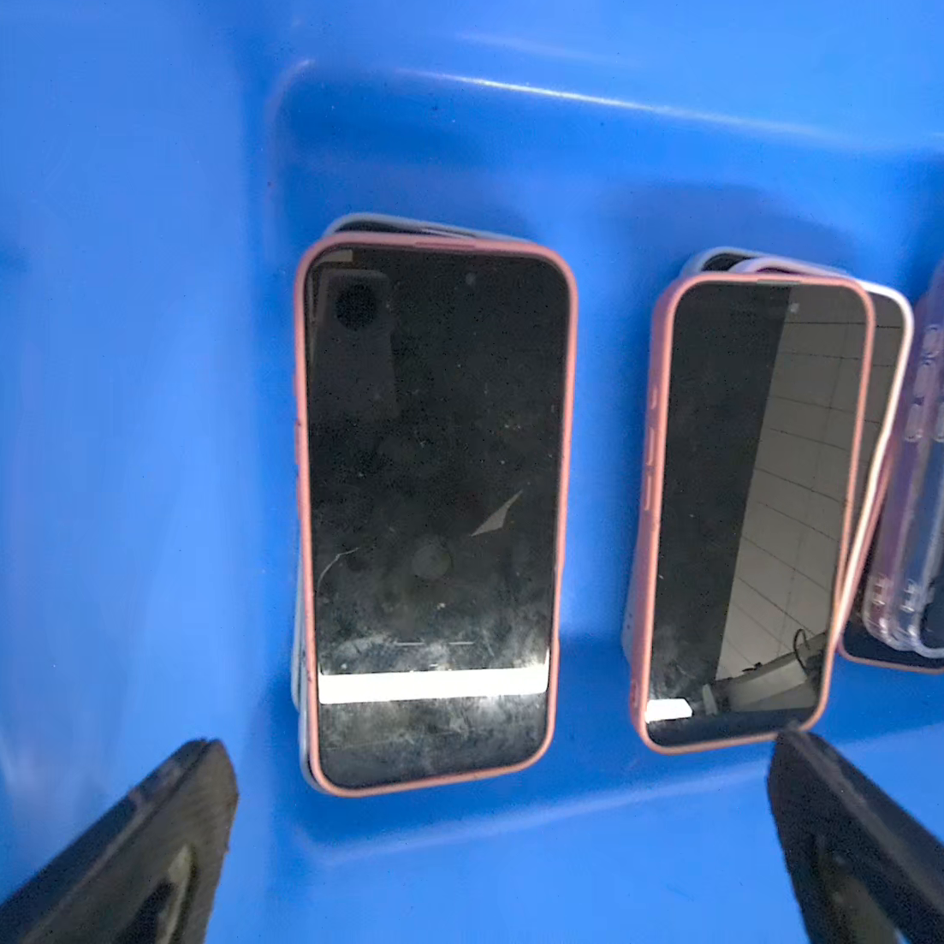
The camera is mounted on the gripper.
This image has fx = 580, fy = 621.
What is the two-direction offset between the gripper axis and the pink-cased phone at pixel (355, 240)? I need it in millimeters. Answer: 29 mm left, 64 mm up.
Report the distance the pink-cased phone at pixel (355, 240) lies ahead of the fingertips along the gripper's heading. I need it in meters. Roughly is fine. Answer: About 0.08 m.
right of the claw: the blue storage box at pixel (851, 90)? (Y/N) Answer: Y.
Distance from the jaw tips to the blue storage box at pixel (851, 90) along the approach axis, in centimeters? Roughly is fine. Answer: About 16 cm.
